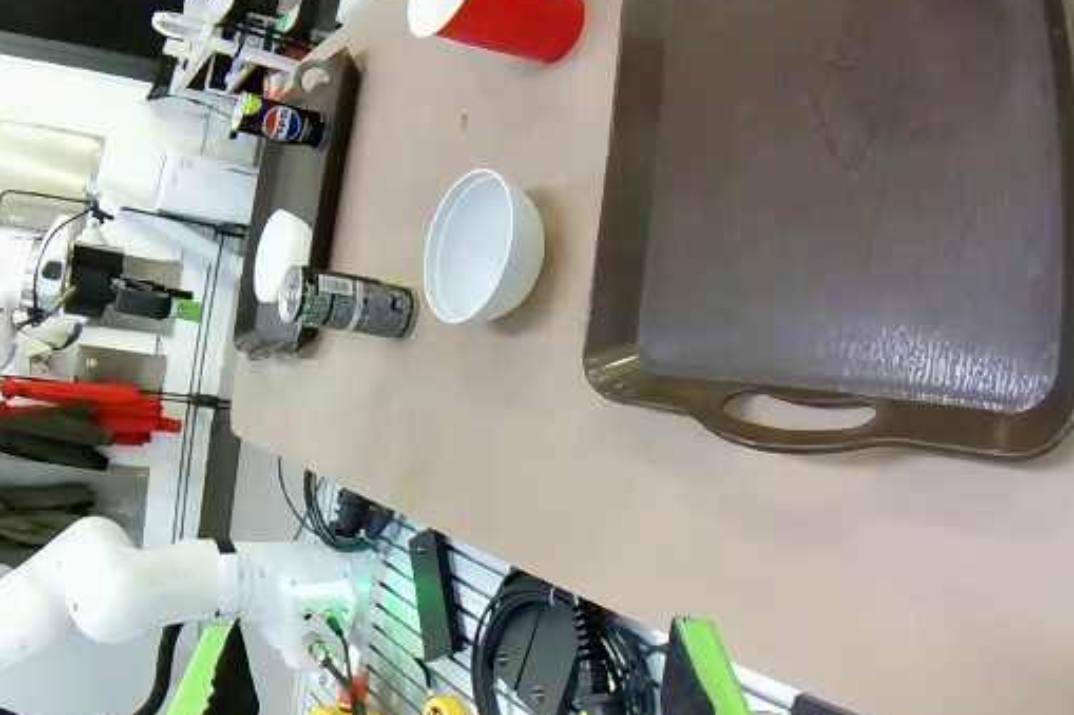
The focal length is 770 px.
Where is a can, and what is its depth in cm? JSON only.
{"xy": [336, 302], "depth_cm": 64.3}
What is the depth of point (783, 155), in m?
0.356
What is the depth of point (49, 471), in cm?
364.1
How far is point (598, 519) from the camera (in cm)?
46.0
